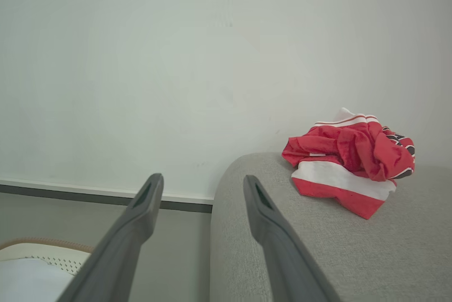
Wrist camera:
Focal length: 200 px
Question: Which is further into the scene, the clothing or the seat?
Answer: The clothing is further.

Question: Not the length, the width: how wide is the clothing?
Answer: Around 7.5 inches, I'd say.

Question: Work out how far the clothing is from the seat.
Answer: Just about 5.0 inches.

